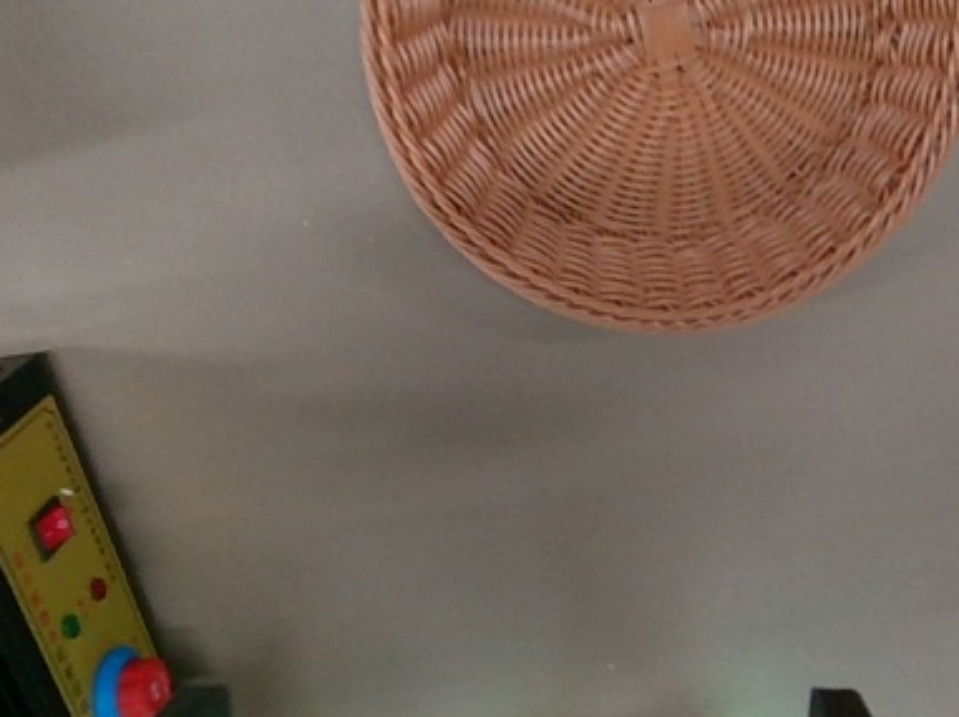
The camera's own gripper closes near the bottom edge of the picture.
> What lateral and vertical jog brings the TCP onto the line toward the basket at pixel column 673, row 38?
Right 0.051 m, then up 0.173 m.
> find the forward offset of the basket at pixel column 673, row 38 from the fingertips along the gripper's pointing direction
0.367 m.
